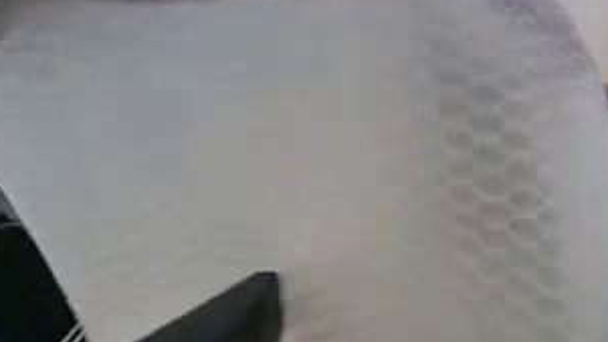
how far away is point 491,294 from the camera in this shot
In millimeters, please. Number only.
94

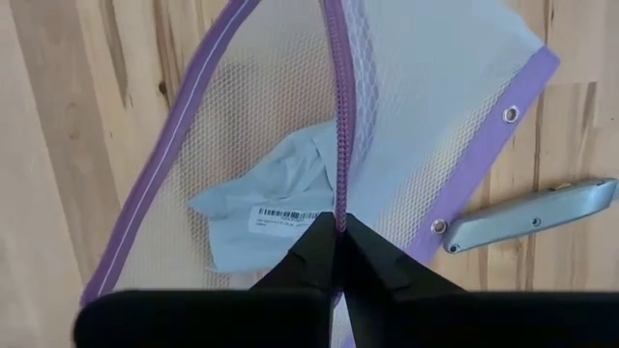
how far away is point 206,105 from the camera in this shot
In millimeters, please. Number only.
238

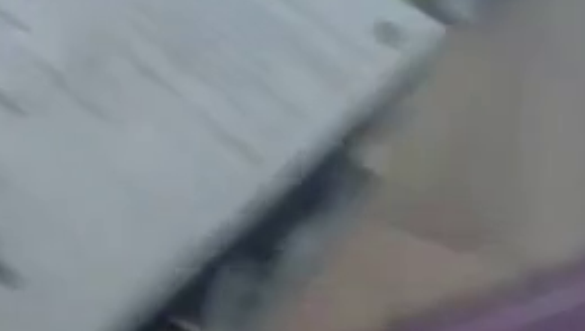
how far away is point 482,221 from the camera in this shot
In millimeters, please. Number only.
188

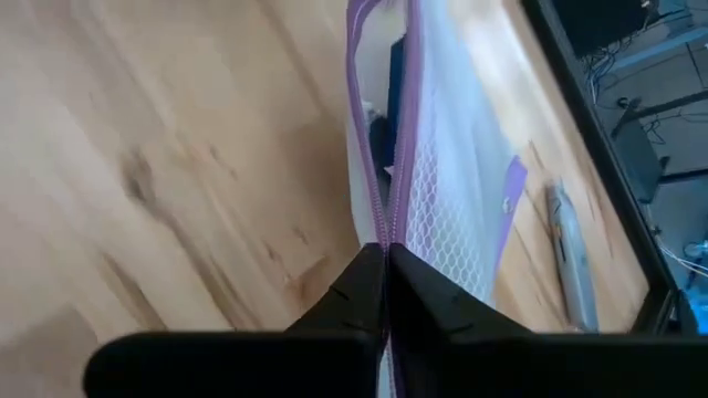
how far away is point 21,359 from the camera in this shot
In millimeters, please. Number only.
154

